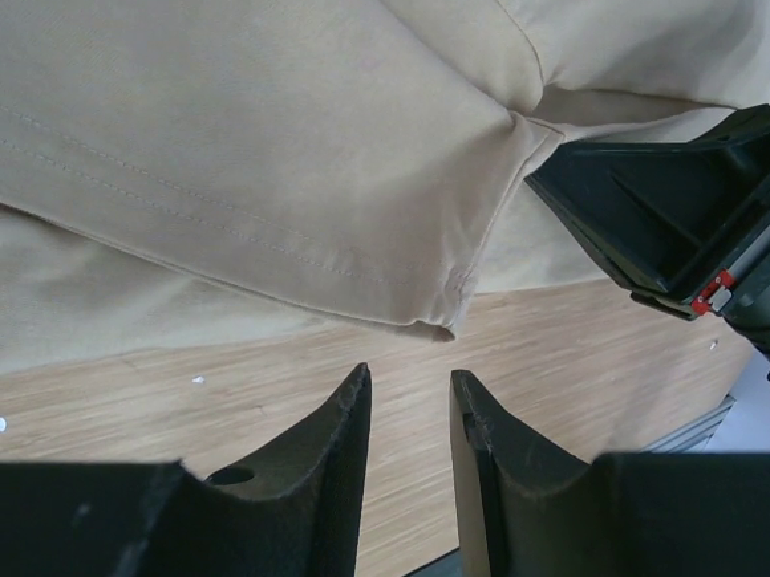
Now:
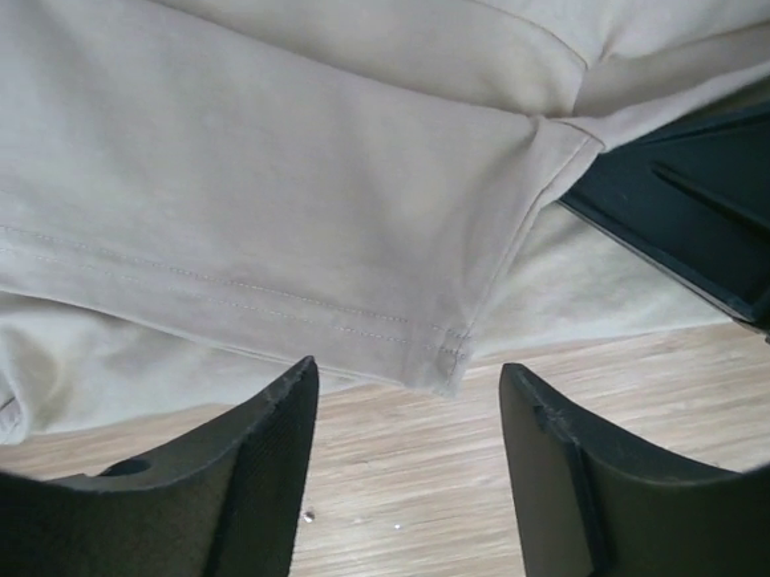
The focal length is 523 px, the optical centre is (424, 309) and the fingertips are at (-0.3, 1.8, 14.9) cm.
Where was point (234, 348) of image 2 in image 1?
[225, 282]
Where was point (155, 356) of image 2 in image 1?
[118, 286]
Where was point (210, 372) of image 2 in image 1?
[180, 308]
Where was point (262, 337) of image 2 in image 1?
[259, 273]
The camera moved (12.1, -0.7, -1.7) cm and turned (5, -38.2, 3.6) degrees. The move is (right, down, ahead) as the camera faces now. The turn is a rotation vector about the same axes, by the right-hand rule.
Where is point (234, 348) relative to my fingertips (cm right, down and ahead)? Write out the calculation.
Match in image 1: (225, 282)
Lens distortion: small
Corrected for the turn = (225, 282) rotated by (-5, 38.2, -3.6) degrees = (588, 331)
Shift in x = 588 − 234 = 354 px
Pixels from centre = 588 − 424 = 164 px
Depth = (focal length × move right − pixels from centre × move ahead) ÷ shift = (523 × 12.1 − 164 × (-1.7)) ÷ 354 = (6328.3 − (-278.8)) ÷ 354 = 6607.1 ÷ 354 = 18.7 cm
Right of the camera = (x − centre x) × depth ÷ focal length = (234 − 424) × 18.7 ÷ 523 = -6.8 cm
Down from the camera = (y − centre y) × depth ÷ focal length = (348 − 309) × 18.7 ÷ 523 = 1.4 cm
Offset = (right, down, depth) − fingertips = (-6.8, 1.4, 18.7) − (-0.3, 1.8, 14.9) = (-6.5, -0.4, 3.8) cm
Would the fingertips close on that exact spot? no
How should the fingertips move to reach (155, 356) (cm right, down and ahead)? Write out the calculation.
Match in image 1: (118, 286)
Lens distortion: small
Corrected for the turn = (118, 286) rotated by (-5, 38.2, -3.6) degrees = (497, 340)
Shift in x = 497 − 155 = 342 px
Pixels from centre = 497 − 424 = 73 px
Depth = (focal length × move right − pixels from centre × move ahead) ÷ shift = (523 × 12.1 − 73 × (-1.7)) ÷ 342 = (6328.3 − (-124.1)) ÷ 342 = 6452.4 ÷ 342 = 18.9 cm
Right of the camera = (x − centre x) × depth ÷ focal length = (155 − 424) × 18.9 ÷ 523 = -9.7 cm
Down from the camera = (y − centre y) × depth ÷ focal length = (356 − 309) × 18.9 ÷ 523 = 1.7 cm
Offset = (right, down, depth) − fingertips = (-9.7, 1.7, 18.9) − (-0.3, 1.8, 14.9) = (-9.4, -0.1, 4.0) cm
Would the fingertips close on that exact spot? no
